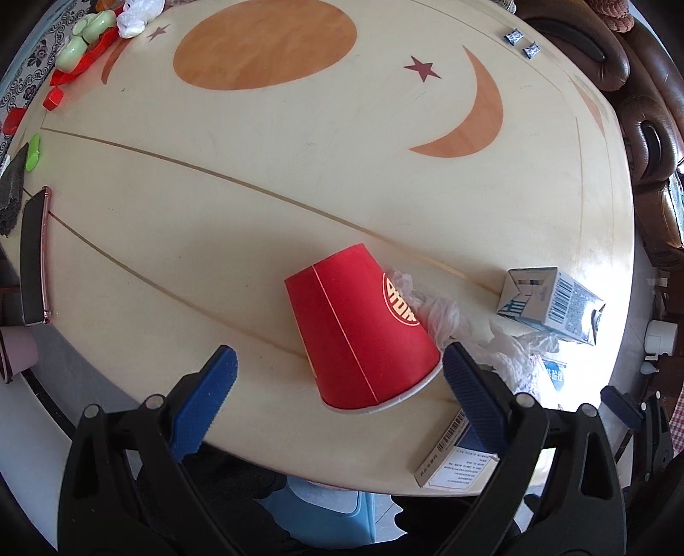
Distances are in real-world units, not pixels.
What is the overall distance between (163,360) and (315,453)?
14.9cm

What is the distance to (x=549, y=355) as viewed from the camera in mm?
205

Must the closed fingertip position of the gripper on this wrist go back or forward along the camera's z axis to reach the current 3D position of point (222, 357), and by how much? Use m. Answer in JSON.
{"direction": "back", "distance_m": 0.031}

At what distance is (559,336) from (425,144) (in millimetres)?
190

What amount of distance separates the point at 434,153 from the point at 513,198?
9.0 centimetres

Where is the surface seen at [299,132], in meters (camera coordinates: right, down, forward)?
(-0.035, -0.114, 0.187)

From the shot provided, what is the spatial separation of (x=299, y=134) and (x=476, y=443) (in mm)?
300

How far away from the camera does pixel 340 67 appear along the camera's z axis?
7.52 inches

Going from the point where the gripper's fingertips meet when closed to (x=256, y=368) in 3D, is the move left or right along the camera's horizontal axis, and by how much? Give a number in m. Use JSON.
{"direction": "left", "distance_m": 0.064}

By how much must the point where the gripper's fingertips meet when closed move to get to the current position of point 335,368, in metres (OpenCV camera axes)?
(-0.004, 0.016, 0.007)

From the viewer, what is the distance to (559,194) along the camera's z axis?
0.212 metres

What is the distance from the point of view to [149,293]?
173mm

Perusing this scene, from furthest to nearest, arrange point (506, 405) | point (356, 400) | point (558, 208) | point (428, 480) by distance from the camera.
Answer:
point (558, 208), point (428, 480), point (356, 400), point (506, 405)

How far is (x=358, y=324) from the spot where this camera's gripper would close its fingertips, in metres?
0.013

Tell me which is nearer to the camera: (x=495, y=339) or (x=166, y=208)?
(x=495, y=339)

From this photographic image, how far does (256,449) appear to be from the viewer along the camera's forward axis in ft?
0.590

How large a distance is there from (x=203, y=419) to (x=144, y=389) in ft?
0.552

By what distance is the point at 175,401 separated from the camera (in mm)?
68

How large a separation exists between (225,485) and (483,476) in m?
0.321

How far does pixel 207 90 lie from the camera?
0.587 feet

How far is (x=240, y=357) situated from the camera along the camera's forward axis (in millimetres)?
180

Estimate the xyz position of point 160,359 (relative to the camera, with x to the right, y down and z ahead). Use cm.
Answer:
(-15.1, 7.0, 17.3)

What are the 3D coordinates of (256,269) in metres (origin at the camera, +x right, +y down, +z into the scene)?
(-0.062, -0.004, 0.182)

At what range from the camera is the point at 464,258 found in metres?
0.197

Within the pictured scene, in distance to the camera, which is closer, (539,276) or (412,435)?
(539,276)

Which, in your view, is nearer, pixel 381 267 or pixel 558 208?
pixel 381 267

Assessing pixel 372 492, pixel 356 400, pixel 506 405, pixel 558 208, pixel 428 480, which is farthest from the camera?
pixel 558 208
